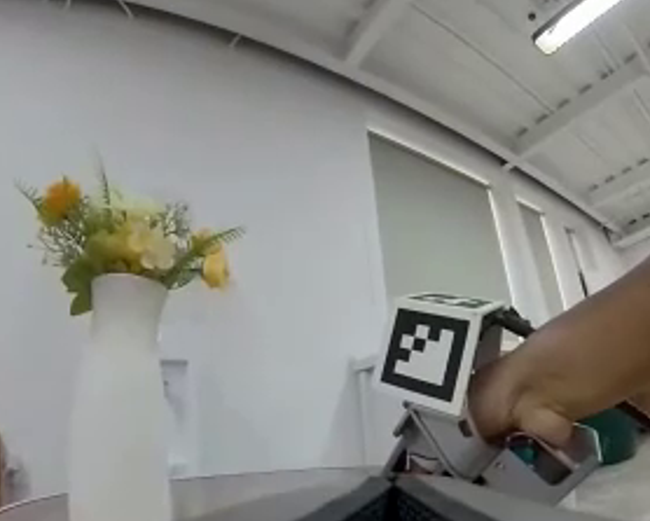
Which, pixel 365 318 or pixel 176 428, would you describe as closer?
pixel 176 428

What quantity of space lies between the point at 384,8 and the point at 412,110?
3.552 ft

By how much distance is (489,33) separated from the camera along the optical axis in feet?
7.064

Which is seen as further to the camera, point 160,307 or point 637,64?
point 637,64

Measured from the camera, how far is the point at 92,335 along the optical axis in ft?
1.015

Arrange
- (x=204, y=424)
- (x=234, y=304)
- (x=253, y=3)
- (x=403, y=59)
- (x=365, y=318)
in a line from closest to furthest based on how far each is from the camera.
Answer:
1. (x=204, y=424)
2. (x=234, y=304)
3. (x=365, y=318)
4. (x=253, y=3)
5. (x=403, y=59)

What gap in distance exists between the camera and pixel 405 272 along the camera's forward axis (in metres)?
2.143

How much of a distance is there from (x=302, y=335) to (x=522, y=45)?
2.595m

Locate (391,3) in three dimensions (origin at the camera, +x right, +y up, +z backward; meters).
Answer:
(0.338, 1.539, -1.848)

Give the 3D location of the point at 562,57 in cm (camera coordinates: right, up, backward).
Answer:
(179.8, 168.5, -222.7)

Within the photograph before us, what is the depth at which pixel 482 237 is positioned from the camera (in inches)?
109.22

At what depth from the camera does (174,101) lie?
175.8 cm

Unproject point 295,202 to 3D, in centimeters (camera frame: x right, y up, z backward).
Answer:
(-15.6, 30.8, -187.1)

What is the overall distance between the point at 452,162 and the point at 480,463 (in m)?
3.052

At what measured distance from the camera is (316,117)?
221.9 cm

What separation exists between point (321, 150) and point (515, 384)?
2083 millimetres

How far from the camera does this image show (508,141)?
121.32 inches

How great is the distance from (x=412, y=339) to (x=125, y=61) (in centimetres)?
219.2

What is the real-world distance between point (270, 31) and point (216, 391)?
2043mm

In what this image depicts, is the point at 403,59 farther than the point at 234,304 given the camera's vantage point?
Yes

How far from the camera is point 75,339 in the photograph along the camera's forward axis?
3.773 feet

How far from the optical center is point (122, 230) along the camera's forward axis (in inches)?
12.95

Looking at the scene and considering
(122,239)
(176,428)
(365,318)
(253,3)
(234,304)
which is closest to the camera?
(122,239)
